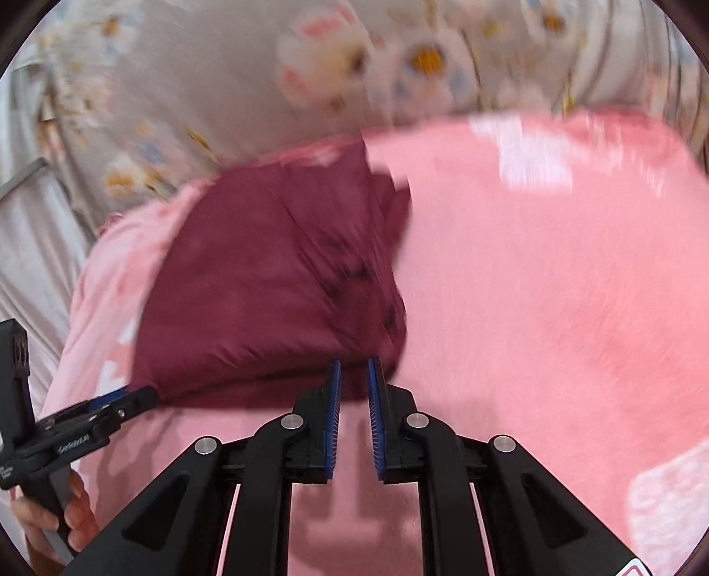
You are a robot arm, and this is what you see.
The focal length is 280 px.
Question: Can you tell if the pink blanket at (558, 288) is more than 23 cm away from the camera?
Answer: no

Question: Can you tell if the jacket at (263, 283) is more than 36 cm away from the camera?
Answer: no

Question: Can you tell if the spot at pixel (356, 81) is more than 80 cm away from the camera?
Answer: no

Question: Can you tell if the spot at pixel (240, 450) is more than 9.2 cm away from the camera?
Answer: no

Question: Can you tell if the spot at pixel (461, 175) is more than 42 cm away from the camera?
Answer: no

